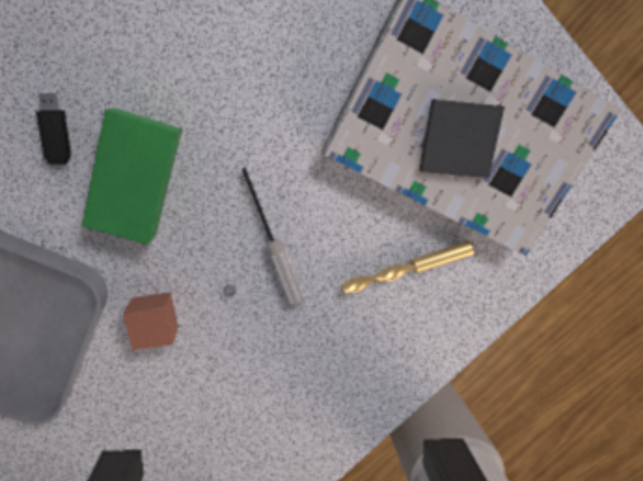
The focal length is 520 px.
How distant is the block located at x=131, y=176 from the screwdriver located at x=278, y=258?
about 0.129 m
How far is the book located at x=479, y=73 from me, looking through this camera?
about 0.385 m
Estimate the distance between the camera and the screwdriver located at x=278, y=258.
about 0.415 m
How far does the camera sit from the tile located at x=461, y=138?
about 0.388 m
what depth is the point at x=593, y=243 at
about 0.463 m
